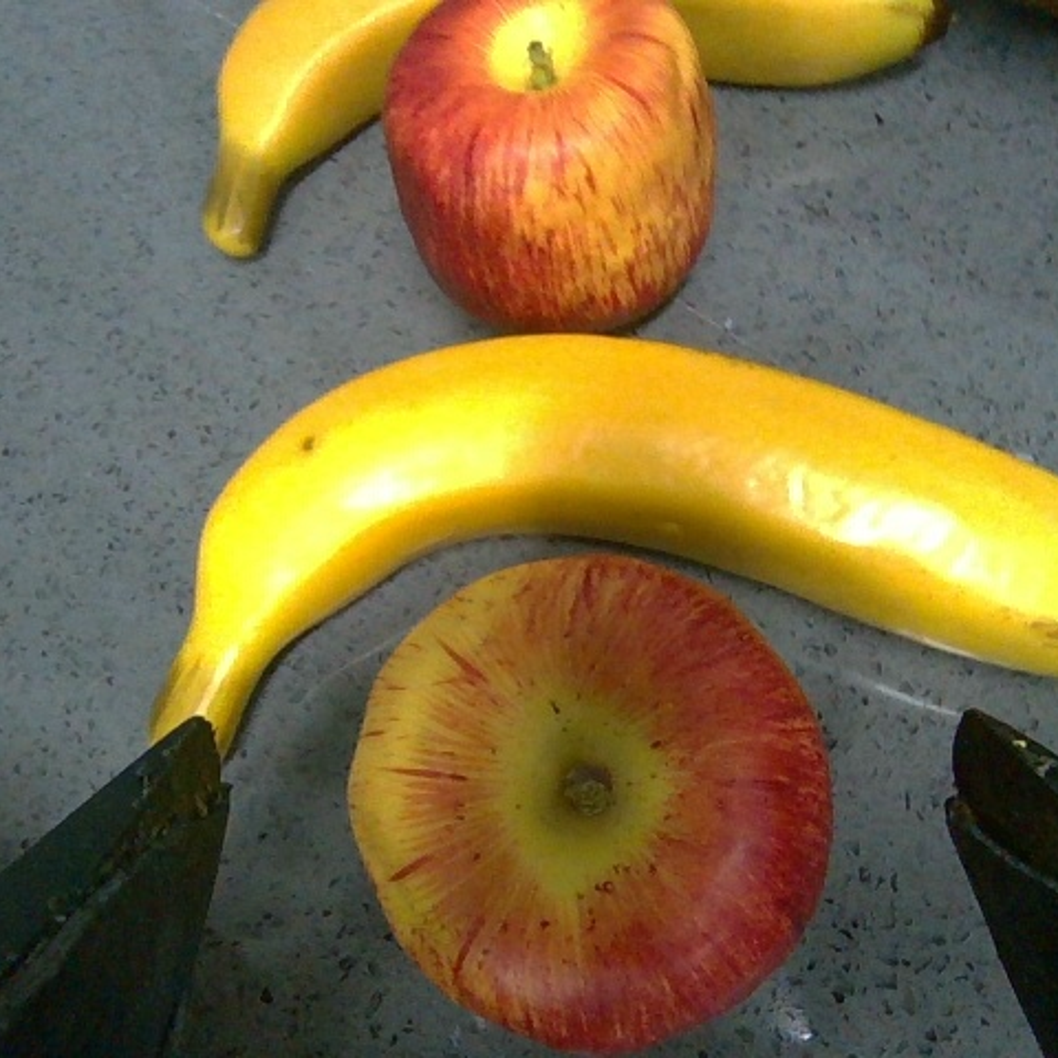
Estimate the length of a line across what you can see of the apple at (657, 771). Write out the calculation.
True size ~ 6.2 cm
Opposite edges: (378, 892), (808, 707)
Size in pixels = sqrt((808 - 378)**2 + (892 - 707)**2) = 468 px
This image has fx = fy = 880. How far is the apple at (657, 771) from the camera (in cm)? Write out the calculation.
Distance from the camera = focal length * true size / size in pixels = 880 * 6.2 / 468 = 11.7 cm
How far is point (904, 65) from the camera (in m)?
0.234
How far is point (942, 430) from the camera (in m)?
0.157
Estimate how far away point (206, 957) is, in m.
0.174
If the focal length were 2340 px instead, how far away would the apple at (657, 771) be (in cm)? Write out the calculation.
Distance from the camera = focal length * true size / size in pixels = 2340 * 6.2 / 468 = 31.0 cm
